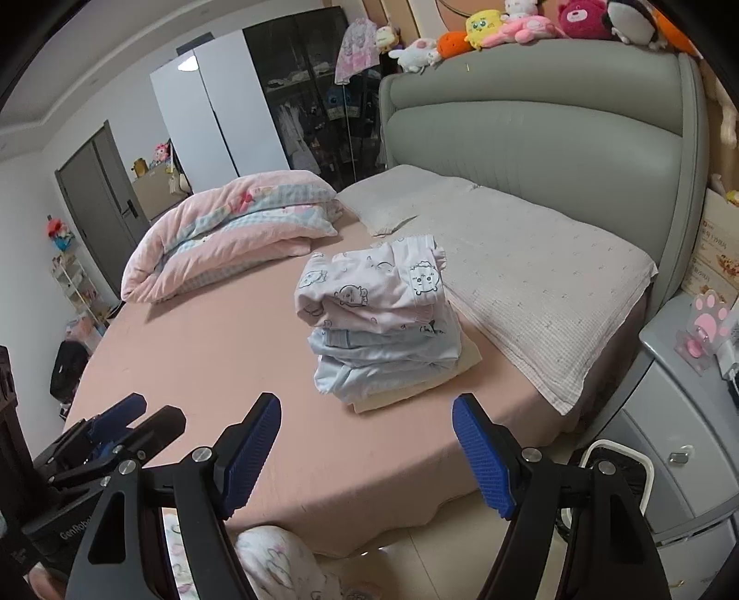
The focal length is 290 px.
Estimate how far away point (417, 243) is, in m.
0.35
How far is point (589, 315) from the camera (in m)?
0.35
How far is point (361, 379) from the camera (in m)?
0.37
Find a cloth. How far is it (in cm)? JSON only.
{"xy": [383, 288], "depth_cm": 29.7}
